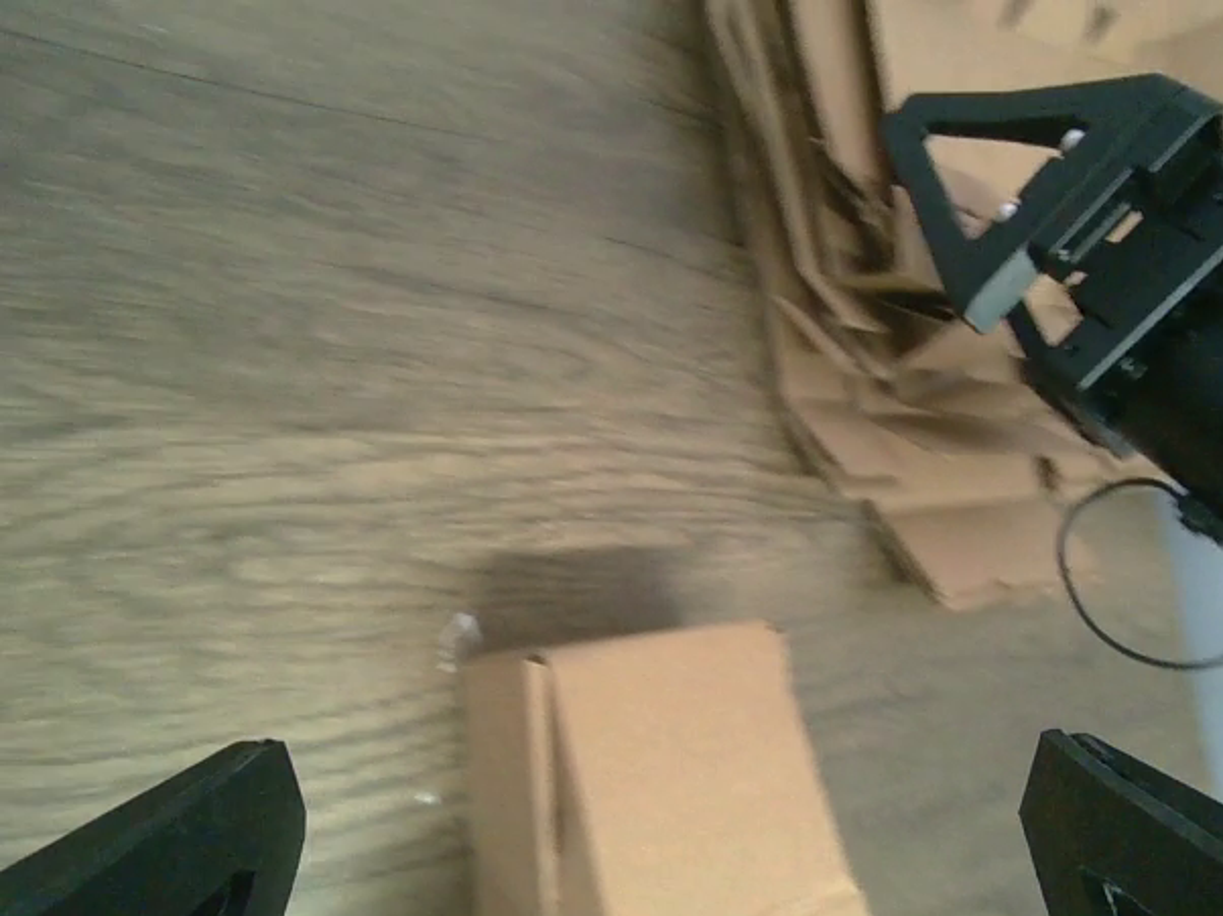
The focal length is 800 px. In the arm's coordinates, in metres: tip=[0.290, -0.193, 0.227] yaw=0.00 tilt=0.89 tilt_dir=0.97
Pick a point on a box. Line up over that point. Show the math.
Box: at (653, 823)
Going straight down, the gripper lands at: (297, 740)
Offset right in the image ≈ 0.094 m
Offset up in the image ≈ -0.026 m
Image right, in the arm's axes = (cos(yaw), sin(yaw)) = (cos(0.00), sin(0.00)) = (1.000, 0.000)
Image up, in the arm's axes = (-sin(yaw), cos(yaw)) = (0.000, 1.000)
Move = offset right × image right + offset up × image up = 0.094 × (1.000, 0.000) + (-0.026) × (0.000, 1.000) = (0.094, -0.026) m
Target = tip + move = (0.290, -0.193) + (0.094, -0.026) = (0.384, -0.219) m
Distance to move = √(0.094² + (-0.026)²) = 0.098 m
Already lined up (within 0.02 m)? 0.098 ≥ 0.02, so no
